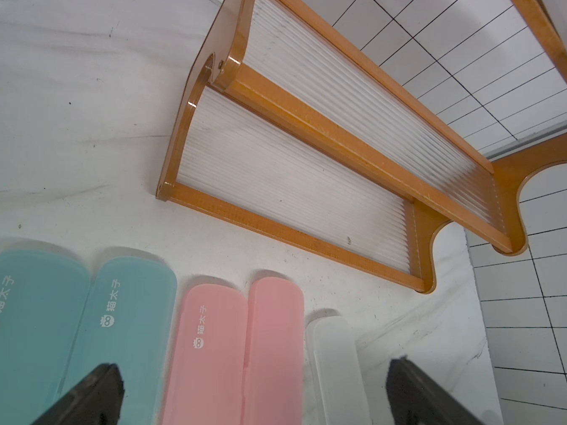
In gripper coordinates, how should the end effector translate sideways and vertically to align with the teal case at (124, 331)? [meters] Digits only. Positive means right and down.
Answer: (-0.105, 0.111)
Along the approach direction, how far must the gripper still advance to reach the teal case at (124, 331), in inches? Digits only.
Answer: 4.5
